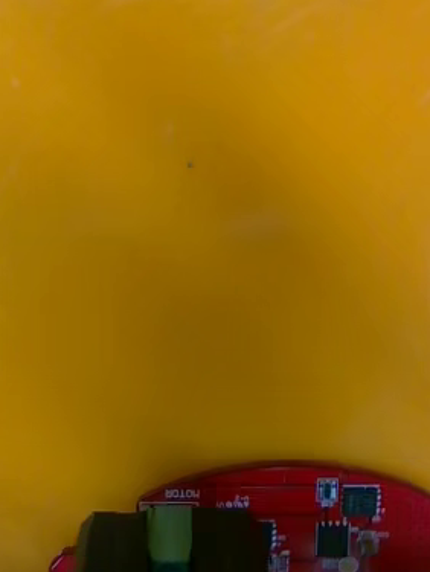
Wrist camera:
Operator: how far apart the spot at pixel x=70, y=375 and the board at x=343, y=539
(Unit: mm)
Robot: 56
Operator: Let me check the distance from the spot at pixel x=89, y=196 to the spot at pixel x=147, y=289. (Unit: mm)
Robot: 17
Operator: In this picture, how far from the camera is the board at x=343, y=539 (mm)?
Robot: 109
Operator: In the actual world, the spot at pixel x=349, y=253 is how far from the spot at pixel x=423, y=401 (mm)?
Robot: 30
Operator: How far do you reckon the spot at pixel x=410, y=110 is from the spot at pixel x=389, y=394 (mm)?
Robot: 46
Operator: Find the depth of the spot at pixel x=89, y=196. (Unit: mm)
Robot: 86
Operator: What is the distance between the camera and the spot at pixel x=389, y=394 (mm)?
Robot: 101
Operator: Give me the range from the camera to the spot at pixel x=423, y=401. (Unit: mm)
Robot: 102
